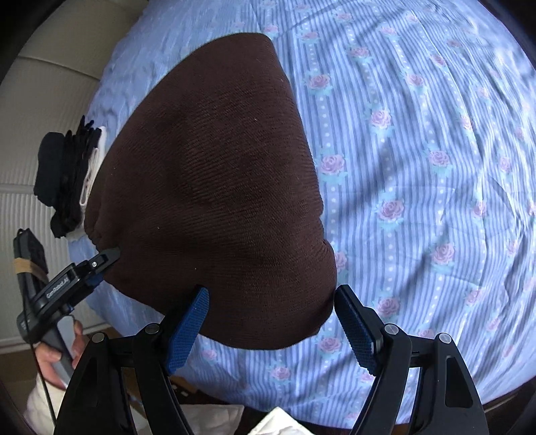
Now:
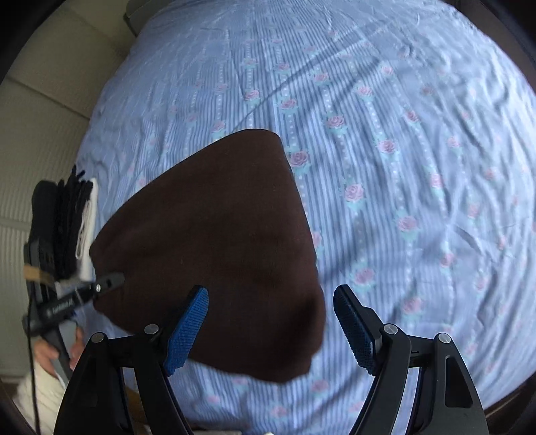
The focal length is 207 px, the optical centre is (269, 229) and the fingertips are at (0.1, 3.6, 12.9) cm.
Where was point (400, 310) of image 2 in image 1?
[429, 257]
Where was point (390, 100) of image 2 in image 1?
[417, 43]
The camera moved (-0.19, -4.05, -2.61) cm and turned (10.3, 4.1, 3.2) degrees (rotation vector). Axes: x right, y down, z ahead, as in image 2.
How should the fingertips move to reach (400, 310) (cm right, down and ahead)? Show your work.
Match in image 1: (429, 257)
Lens distortion: too large to triangulate
Depth: about 17.1 cm
Right of the camera: about 13.5 cm
Down from the camera: about 8.4 cm
From the fingertips = (right, down, depth) - fingertips = (13.5, 8.4, 17.1) - (0.1, 3.6, 12.9) = (13.4, 4.8, 4.2) cm
If I closed now, would that point be between the fingertips? no
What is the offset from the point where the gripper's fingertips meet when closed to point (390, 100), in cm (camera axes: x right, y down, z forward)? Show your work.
Match in image 1: (417, 43)
Lens distortion: too large to triangulate
Depth: about 19.2 cm
Right of the camera: about 15.5 cm
Down from the camera: about -16.4 cm
From the fingertips = (right, down, depth) - fingertips = (15.5, -16.4, 19.2) - (0.1, 3.6, 12.9) = (15.4, -20.0, 6.3) cm
If I closed now, would that point be between the fingertips? no
